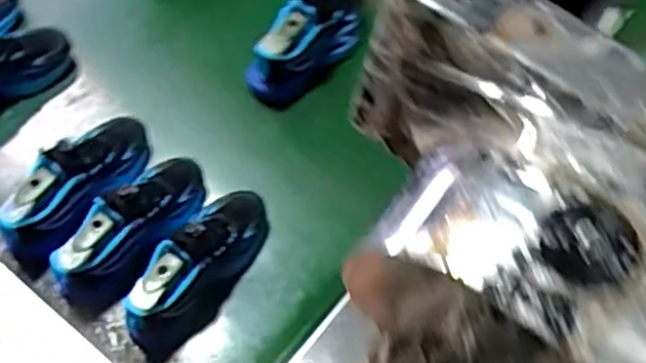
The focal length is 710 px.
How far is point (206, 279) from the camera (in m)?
0.855
